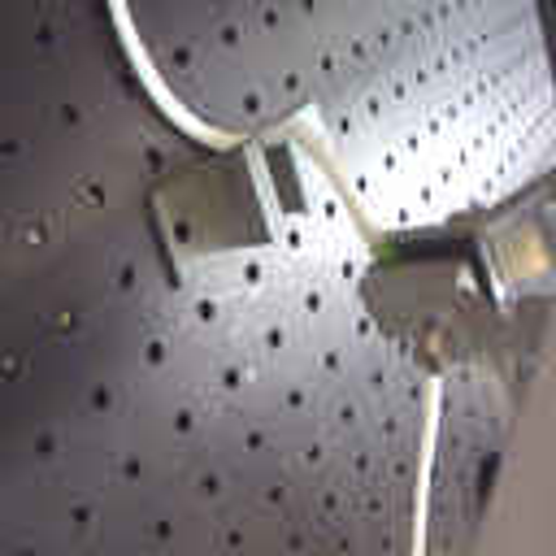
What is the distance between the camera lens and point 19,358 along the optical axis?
0.455ft

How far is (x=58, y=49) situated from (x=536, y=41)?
413 mm

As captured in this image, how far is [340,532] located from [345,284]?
0.098 metres

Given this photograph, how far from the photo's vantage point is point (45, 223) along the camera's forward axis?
0.144m

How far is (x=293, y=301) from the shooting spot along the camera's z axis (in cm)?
20.5

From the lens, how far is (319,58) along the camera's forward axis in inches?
8.38

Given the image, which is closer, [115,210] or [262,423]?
[115,210]

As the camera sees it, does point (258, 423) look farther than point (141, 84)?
Yes

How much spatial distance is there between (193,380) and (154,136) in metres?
0.073

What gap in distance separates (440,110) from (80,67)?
21.5cm

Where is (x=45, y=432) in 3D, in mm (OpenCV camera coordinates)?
(-84, 40, 144)

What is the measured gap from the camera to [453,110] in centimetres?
28.4

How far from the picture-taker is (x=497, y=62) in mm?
320

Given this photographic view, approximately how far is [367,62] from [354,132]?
3.3 centimetres

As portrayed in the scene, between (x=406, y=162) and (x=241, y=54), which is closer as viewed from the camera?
(x=241, y=54)

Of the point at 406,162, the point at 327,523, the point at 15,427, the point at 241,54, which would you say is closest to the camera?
the point at 15,427

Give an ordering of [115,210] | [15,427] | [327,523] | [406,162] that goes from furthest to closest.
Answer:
[406,162] > [327,523] > [115,210] > [15,427]

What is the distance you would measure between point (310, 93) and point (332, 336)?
0.088 metres

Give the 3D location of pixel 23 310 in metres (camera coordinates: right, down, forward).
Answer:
(-0.088, 0.007, 0.140)

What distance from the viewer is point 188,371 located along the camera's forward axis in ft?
0.579

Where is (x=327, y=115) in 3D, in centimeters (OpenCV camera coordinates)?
(2.2, -6.1, 21.7)

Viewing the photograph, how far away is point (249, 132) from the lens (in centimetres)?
18.8

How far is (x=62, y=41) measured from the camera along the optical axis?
0.144 m
